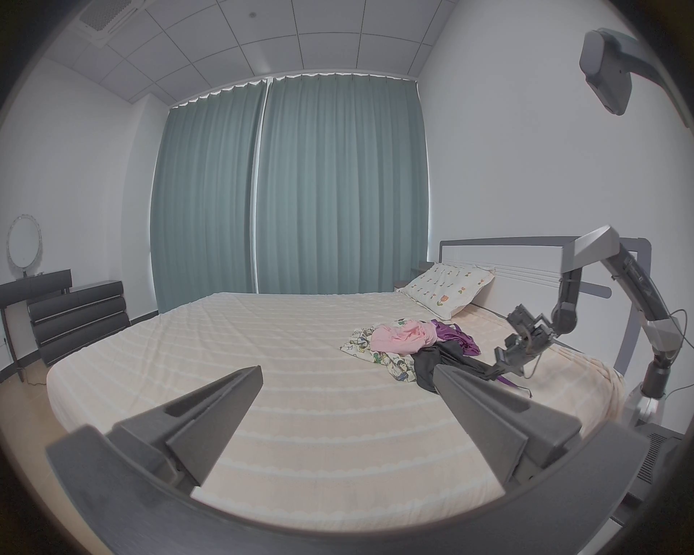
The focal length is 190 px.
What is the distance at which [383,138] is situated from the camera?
5.496 feet

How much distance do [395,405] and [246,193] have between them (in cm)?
209.9

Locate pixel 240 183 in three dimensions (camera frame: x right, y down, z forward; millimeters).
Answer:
(-1111, -986, 1680)

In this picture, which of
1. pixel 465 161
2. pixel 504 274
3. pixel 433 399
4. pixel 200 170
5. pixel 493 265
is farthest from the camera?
pixel 200 170

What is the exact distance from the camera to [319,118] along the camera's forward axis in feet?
5.30

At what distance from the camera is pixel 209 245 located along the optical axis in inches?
69.39

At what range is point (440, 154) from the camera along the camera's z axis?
1437 mm

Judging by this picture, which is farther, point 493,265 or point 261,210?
point 261,210

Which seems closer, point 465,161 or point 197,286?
point 465,161

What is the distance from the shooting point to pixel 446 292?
1.04 m

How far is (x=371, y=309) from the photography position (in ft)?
3.75

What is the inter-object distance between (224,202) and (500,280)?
2.46 meters

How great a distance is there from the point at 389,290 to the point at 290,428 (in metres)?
1.75

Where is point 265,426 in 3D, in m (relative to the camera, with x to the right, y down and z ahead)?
(-0.175, 0.321, 0.319)

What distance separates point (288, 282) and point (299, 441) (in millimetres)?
1667

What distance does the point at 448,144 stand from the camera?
1290mm

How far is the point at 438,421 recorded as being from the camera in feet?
1.07

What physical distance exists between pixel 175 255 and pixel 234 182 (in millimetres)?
1149

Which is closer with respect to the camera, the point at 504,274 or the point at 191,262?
the point at 504,274

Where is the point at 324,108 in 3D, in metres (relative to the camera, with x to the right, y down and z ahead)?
(-0.241, -1.825, 1.597)

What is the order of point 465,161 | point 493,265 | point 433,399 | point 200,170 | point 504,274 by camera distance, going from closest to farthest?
point 433,399, point 504,274, point 493,265, point 465,161, point 200,170

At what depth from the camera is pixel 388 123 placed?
1648 mm

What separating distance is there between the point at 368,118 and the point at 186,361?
2430 mm
